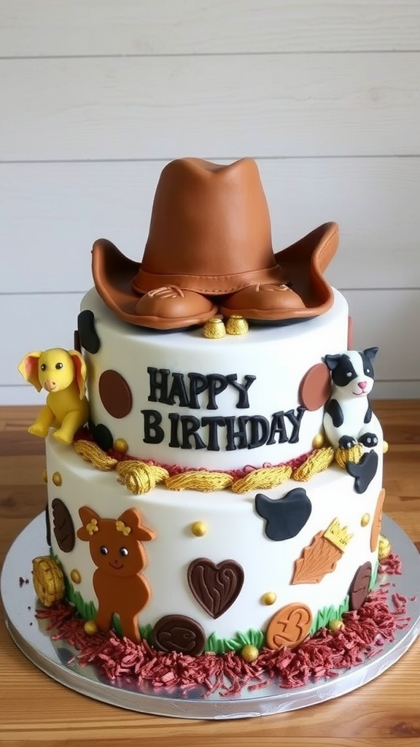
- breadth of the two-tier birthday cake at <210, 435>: 24.1 centimeters
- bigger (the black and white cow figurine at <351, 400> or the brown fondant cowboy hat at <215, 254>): The brown fondant cowboy hat
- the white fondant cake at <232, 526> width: 24.2 centimeters
